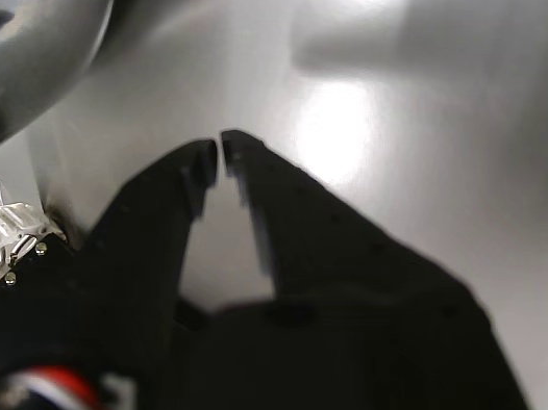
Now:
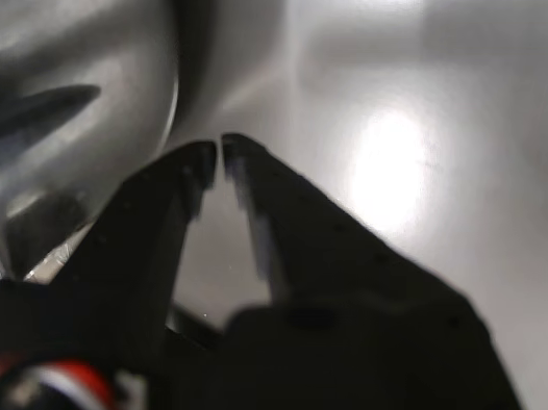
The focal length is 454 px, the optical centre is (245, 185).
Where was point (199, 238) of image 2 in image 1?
[127, 164]
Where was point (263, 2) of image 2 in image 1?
out of view
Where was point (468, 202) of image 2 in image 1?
[421, 122]
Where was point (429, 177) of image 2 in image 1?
[379, 91]
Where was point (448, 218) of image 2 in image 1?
[398, 139]
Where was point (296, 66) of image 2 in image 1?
out of view
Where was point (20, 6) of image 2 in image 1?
out of view
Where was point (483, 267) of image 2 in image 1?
[437, 200]
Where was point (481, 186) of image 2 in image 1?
[437, 105]
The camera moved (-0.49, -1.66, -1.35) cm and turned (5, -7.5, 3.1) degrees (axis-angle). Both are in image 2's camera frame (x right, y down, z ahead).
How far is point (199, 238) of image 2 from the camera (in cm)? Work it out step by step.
Match in image 1: (127, 164)
Lens distortion: small
Without the rotation = (127, 164) rotated by (-5, 7.5, -3.1) degrees = (189, 208)
Disparity in y = 208 - 238 = -30 px
Pixels from centre = 208 - 185 = 23 px
Depth = (focal length · move down - pixels from centre · move ahead) / disparity = (454 · (-1.66) - 23 · (-1.35)) / (-30) = (-753.64 - (-31.05)) / (-30) = -722.59 / (-30) = 24.1 cm
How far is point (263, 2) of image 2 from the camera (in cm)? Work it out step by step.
Match in image 1: out of view, so can't triangulate
Estimated depth ≈ 13.5 cm
